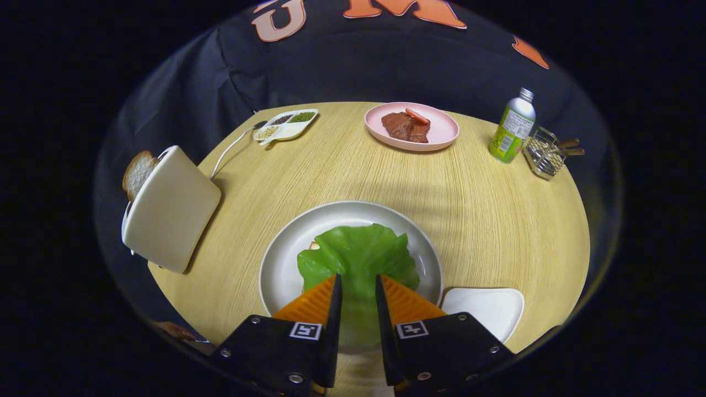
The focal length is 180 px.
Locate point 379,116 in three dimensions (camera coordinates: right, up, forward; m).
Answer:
(0.049, 0.239, 0.372)

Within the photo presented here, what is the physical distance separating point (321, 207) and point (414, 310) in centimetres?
16.6

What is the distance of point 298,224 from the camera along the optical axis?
212 millimetres

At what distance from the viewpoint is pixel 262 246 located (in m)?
0.23

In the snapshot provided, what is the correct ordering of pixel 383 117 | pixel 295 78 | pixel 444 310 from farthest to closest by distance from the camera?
pixel 295 78
pixel 383 117
pixel 444 310

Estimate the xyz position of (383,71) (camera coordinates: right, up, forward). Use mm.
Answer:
(77, 472, 403)

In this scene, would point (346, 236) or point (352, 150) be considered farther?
point (352, 150)

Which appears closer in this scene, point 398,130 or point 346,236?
point 346,236

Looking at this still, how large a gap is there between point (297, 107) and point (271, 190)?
1.408ft

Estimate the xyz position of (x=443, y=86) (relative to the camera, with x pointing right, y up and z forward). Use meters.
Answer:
(0.252, 0.402, 0.374)

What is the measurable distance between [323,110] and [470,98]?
1.482 feet

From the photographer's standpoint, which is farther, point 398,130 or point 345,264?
point 398,130

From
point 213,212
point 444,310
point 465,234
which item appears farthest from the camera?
point 213,212

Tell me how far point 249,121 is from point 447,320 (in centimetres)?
78.7

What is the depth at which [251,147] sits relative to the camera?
1.285ft

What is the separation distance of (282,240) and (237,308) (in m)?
0.15

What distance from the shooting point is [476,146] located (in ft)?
1.00

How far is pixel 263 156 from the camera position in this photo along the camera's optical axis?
0.35 meters

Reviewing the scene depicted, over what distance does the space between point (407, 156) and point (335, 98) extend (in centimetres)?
48.6

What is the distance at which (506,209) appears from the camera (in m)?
0.21

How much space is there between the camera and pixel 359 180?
11.01 inches

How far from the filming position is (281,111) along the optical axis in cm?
51.6

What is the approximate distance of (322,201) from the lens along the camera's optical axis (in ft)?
0.86
